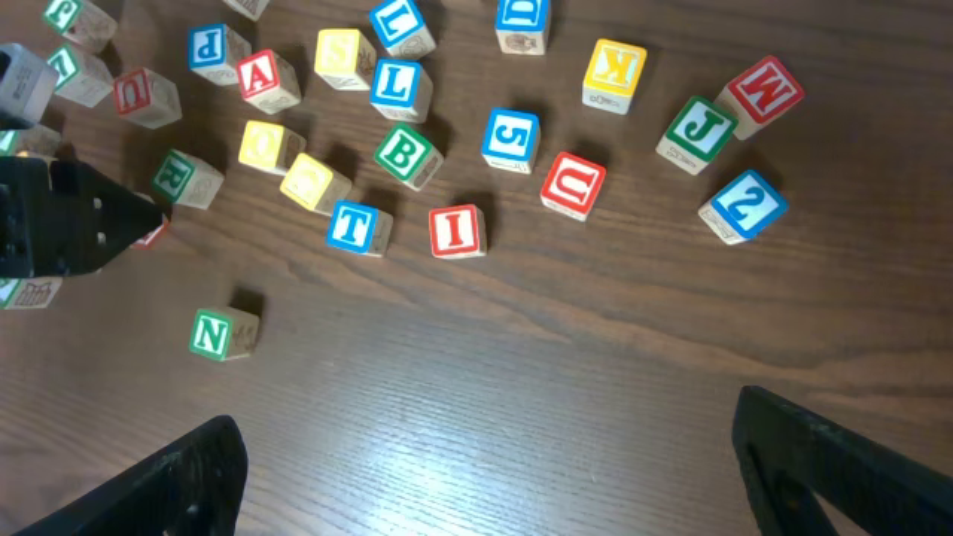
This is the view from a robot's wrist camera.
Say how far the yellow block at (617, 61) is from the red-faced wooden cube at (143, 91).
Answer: Best guess: 13 in.
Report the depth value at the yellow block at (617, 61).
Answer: About 11 in from the camera.
